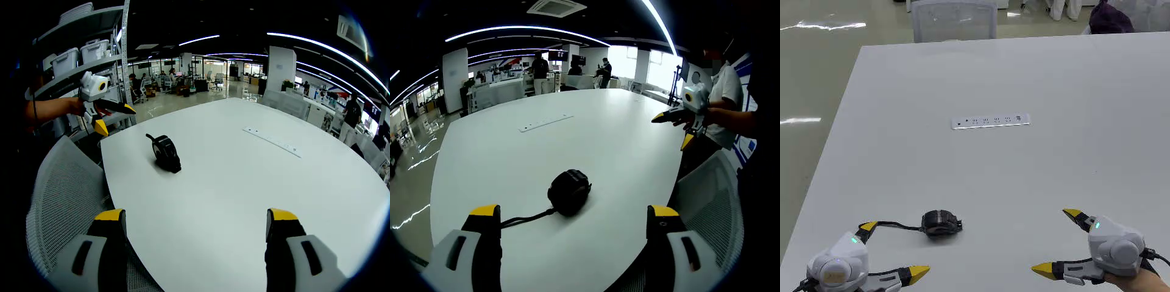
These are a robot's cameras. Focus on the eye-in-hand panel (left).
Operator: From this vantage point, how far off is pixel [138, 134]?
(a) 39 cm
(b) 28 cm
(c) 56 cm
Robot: c
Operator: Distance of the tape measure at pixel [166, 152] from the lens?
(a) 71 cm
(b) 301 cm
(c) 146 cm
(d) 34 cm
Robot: d
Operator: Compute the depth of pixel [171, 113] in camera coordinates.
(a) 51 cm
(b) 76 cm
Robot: b
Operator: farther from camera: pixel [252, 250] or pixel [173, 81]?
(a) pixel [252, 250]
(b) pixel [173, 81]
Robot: b
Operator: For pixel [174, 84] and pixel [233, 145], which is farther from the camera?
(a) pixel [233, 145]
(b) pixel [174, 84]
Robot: b
